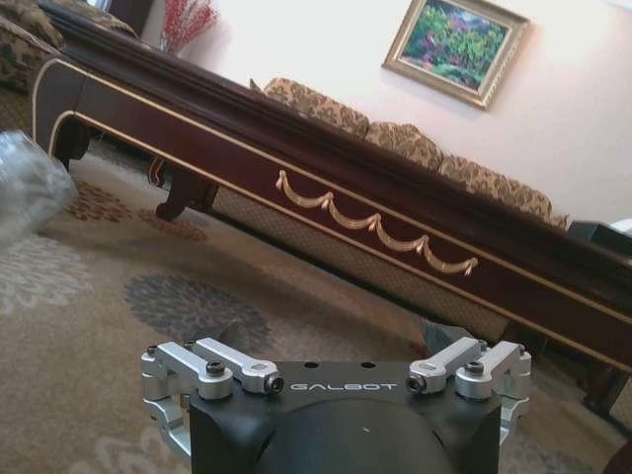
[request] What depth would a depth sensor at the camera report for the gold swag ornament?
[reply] 81 centimetres from the camera.
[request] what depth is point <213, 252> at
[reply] Around 144 centimetres.
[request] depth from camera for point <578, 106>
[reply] Roughly 260 centimetres from the viewpoint.
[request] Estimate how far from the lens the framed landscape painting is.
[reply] 266 centimetres or so.
